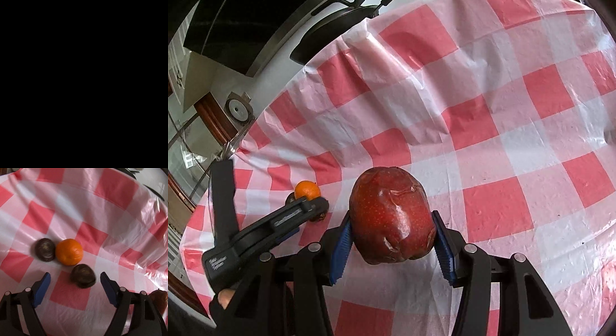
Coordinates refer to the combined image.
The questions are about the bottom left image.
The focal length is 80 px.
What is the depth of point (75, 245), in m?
0.12
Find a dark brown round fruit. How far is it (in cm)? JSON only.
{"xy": [45, 249], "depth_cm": 12.7}
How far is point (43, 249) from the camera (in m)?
0.13
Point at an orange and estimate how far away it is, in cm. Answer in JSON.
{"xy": [69, 252], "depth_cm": 12.3}
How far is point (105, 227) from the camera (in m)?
0.14
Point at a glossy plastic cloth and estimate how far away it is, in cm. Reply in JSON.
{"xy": [86, 211], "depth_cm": 12.4}
